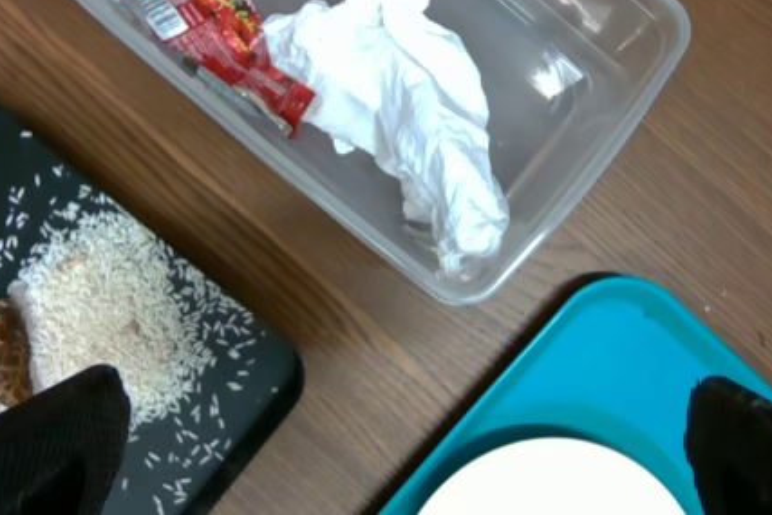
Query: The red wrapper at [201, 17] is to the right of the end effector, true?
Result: no
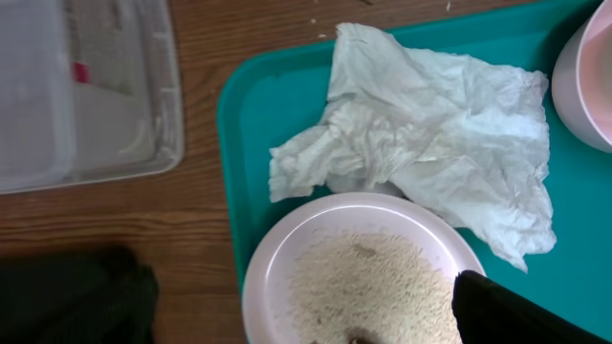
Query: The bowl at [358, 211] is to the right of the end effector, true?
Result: yes
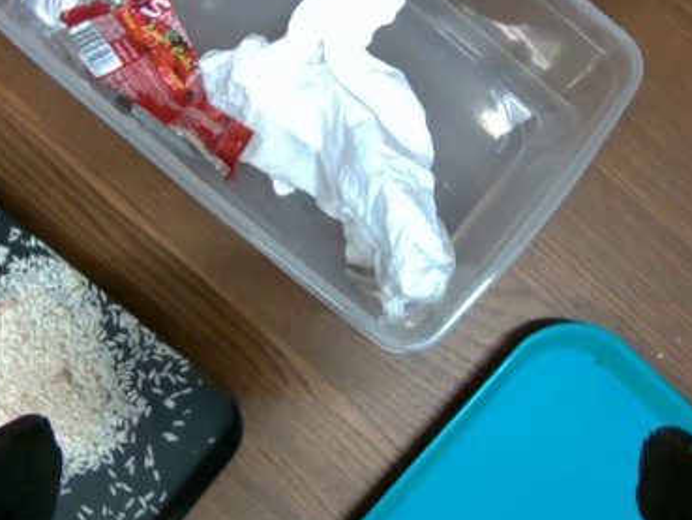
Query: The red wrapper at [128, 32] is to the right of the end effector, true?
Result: no
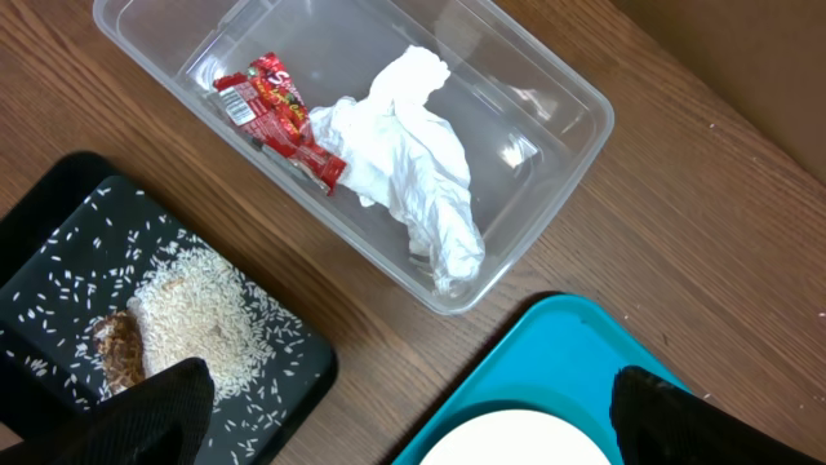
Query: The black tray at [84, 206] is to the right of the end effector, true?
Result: no
